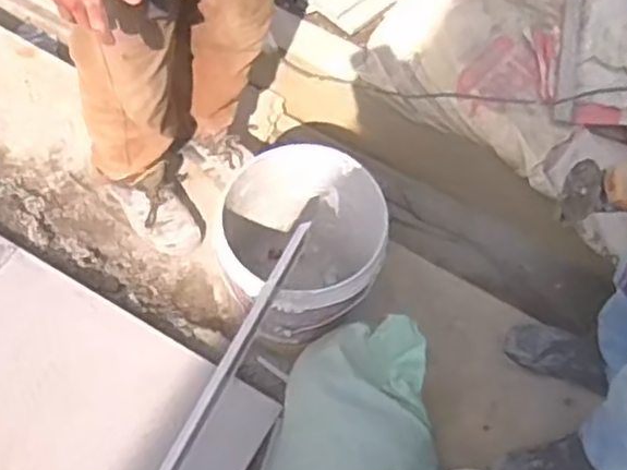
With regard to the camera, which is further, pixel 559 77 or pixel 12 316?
pixel 559 77

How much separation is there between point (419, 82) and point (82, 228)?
81.8 cm

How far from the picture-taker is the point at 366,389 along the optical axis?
4.293ft

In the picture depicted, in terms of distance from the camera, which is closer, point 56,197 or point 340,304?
point 340,304

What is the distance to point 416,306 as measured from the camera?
1.567 meters

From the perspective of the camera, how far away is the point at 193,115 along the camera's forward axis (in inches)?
60.75

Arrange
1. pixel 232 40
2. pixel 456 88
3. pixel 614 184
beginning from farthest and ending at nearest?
pixel 456 88 > pixel 232 40 > pixel 614 184

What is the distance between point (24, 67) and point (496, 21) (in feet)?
3.757

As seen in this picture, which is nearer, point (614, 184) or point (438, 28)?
point (614, 184)

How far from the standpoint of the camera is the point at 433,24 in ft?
5.914

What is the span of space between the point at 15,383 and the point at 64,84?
757 mm

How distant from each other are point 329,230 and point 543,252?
0.550m

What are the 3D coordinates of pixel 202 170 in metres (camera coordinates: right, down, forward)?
(-0.252, -0.145, 1.714)

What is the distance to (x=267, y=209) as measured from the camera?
154.7 cm

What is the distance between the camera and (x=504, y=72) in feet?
5.782

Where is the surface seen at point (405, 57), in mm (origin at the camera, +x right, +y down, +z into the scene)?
(213, -414, 1781)

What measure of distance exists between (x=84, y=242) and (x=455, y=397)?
823 millimetres

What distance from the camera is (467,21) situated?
1.830m

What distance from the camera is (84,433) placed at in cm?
132.7

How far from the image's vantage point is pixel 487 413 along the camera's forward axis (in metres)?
1.520

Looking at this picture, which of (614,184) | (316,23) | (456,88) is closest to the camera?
(614,184)

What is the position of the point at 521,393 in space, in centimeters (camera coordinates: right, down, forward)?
(41.6, 31.6, 152.3)

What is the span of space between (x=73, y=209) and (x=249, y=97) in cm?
57.7
